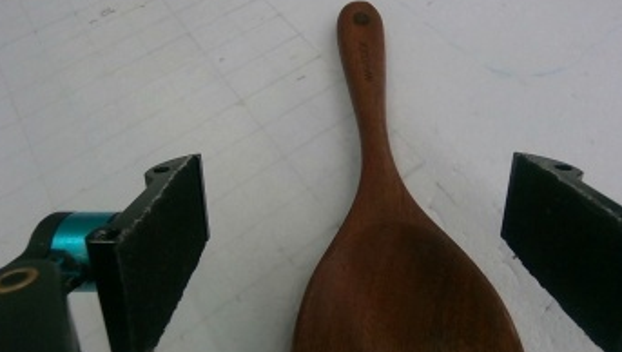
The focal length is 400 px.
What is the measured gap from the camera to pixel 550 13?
20.6 cm

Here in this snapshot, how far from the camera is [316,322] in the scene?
13.1cm

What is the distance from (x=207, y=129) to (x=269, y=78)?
0.040 m

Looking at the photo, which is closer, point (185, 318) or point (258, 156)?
point (185, 318)

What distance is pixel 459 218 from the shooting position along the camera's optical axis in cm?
15.8

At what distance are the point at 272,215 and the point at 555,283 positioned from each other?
106 millimetres

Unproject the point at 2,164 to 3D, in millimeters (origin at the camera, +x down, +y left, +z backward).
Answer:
(-6, 144, -183)

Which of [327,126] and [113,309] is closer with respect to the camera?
[113,309]

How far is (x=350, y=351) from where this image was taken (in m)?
0.126

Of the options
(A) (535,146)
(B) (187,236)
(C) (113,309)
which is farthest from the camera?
(A) (535,146)

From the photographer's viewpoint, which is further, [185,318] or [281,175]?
[281,175]

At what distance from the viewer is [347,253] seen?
5.54 inches

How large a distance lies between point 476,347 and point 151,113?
0.168m

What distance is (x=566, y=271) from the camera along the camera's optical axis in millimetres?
78

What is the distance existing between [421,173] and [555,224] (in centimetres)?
8.8

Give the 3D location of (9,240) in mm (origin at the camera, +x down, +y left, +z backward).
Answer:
(27, 126, -166)

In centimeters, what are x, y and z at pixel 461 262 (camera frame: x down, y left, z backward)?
(2.9, -5.1, -13.6)

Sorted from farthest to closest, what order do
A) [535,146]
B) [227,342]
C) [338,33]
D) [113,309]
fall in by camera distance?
1. [338,33]
2. [535,146]
3. [227,342]
4. [113,309]

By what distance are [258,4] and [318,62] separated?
58 millimetres

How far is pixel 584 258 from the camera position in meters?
0.073

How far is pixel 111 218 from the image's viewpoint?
0.073 meters

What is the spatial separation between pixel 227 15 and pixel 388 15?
0.296 feet

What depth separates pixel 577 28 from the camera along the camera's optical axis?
7.88 inches
